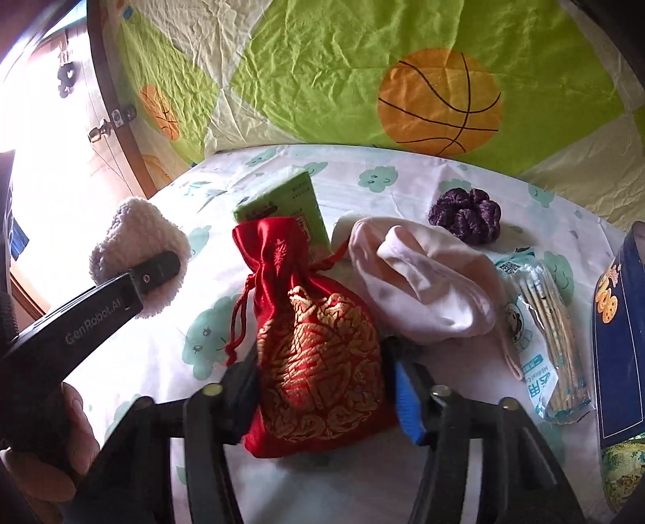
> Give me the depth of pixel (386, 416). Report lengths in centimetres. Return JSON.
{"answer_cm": 9.0}
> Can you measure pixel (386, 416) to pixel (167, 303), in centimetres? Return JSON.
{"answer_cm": 15.2}
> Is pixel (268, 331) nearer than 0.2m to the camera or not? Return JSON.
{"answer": true}
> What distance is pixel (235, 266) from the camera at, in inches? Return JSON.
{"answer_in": 7.8}
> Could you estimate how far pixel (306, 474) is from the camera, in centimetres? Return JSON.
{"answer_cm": 8.6}
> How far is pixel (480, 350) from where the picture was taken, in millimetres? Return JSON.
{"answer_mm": 115}
